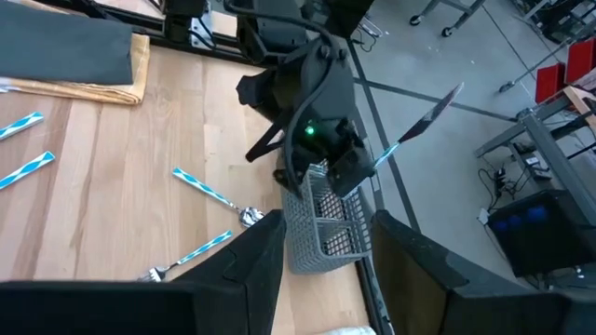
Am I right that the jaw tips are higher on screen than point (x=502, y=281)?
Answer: Yes.
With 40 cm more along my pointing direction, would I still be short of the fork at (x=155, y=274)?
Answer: no
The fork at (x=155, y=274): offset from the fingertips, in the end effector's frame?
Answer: It's 23.4 cm left, 26.0 cm down and 28.1 cm forward.
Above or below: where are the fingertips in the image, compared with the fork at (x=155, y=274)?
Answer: The fingertips appear above the fork at (x=155, y=274) in the image.
